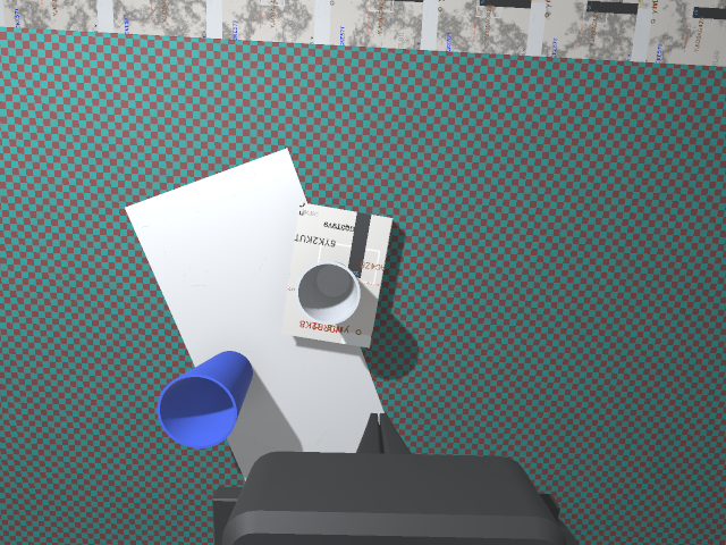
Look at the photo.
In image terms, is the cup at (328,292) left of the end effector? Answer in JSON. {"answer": true}
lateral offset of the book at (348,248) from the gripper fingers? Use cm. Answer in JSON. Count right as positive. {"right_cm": -2.5}
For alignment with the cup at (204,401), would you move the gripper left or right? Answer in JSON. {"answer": "left"}
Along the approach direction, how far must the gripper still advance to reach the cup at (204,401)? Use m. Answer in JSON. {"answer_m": 0.281}
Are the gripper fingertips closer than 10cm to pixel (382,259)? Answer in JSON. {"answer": false}
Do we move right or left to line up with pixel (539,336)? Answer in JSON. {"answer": "right"}
